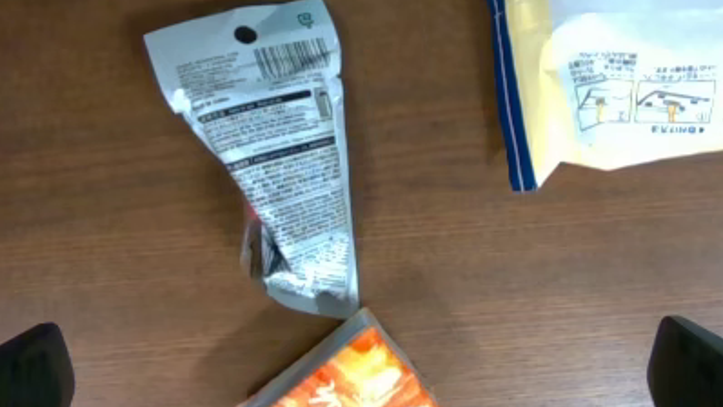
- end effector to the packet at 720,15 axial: 17.2 centimetres
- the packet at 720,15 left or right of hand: right
